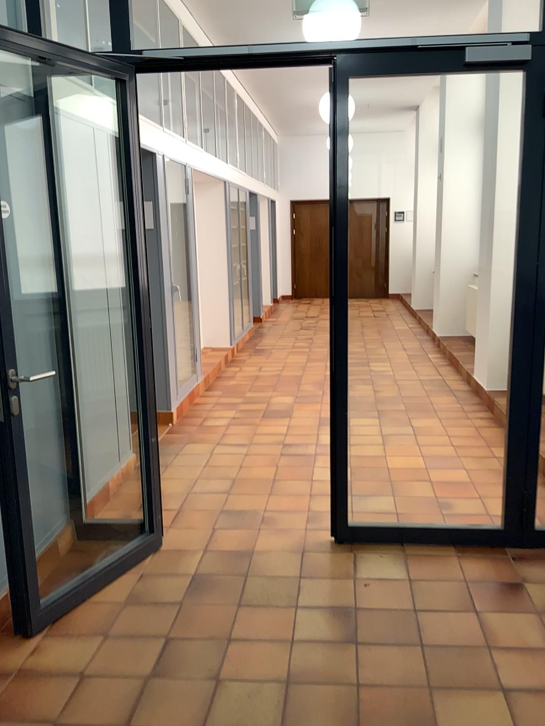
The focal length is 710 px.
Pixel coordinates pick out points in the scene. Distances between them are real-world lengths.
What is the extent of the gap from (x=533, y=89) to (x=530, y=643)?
7.56 ft

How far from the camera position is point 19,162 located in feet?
10.9

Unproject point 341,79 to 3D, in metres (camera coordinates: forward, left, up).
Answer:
(3.13, -0.30, 1.24)

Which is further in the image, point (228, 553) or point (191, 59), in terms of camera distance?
point (228, 553)

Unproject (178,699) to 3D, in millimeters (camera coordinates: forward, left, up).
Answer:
(2432, 323, -1156)

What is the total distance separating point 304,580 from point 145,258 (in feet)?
5.47

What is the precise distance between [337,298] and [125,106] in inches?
51.3

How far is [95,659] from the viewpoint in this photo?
8.79ft

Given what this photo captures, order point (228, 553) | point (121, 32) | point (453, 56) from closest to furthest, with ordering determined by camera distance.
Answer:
point (453, 56), point (121, 32), point (228, 553)

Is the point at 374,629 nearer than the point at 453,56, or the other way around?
the point at 374,629

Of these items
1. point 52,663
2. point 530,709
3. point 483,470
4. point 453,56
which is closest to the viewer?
point 530,709

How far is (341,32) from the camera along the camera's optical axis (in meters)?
3.24

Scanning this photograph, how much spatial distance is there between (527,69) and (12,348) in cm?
244

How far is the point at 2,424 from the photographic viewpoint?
2.63 metres

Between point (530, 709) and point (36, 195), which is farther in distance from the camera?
point (36, 195)

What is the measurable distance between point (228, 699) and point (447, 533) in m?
1.50

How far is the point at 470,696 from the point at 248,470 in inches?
97.4

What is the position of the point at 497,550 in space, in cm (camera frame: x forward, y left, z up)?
(342, -109, -91)

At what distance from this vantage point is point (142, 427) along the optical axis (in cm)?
345

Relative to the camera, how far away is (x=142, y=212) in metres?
3.37

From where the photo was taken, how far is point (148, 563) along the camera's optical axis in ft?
11.2

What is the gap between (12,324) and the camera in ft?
10.4

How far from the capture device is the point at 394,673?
100 inches
